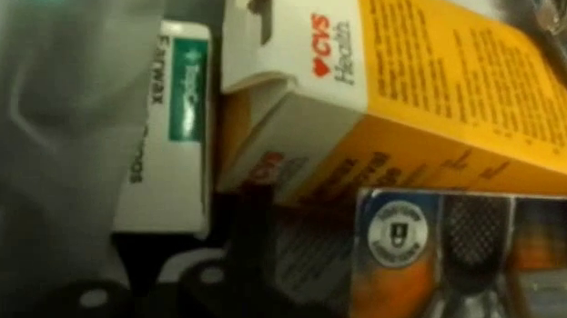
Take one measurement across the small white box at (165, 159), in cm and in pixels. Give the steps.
True span ≈ 4.3 cm
Opposite edges: (161, 235), (175, 21)
Apparent span = sqrt((175 - 161)^2 + (235 - 21)^2) = 214 px
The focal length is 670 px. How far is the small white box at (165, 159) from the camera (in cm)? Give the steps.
Depth = focal length * true span / apparent span = 670 * 4.3 / 214 = 13.5 cm
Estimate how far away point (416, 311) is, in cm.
14.4
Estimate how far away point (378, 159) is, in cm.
14.3
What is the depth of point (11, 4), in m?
0.108
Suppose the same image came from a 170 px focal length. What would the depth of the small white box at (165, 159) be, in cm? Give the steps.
Depth = focal length * true span / apparent span = 170 * 4.3 / 214 = 3.4 cm
